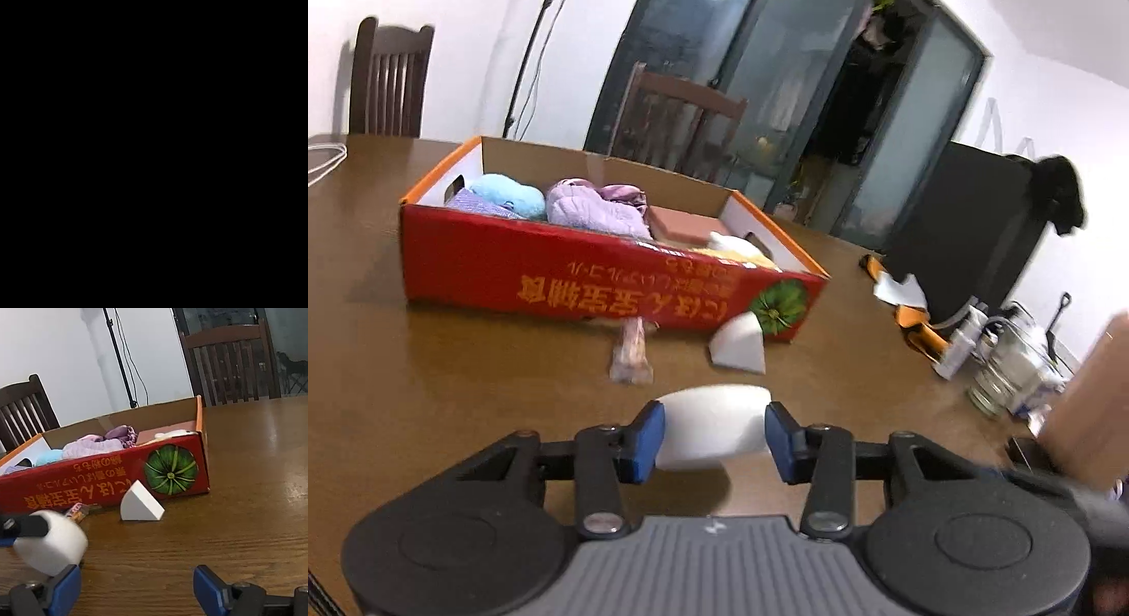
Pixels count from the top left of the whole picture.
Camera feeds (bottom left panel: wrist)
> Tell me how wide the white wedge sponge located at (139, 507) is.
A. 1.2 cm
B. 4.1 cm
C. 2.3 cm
B
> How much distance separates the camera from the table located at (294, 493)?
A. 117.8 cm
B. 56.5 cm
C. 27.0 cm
C
